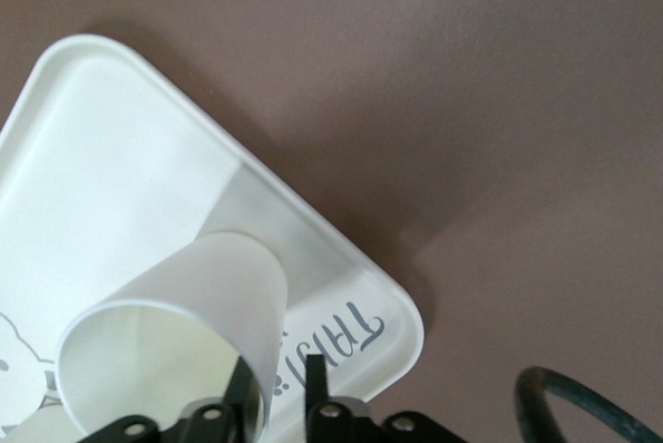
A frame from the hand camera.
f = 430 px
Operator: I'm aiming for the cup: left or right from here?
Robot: left
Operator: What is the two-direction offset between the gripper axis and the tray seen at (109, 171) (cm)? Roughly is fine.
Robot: 9 left / 8 up
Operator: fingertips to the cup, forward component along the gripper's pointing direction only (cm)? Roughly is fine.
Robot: 3
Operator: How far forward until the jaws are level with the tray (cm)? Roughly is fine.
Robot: 6
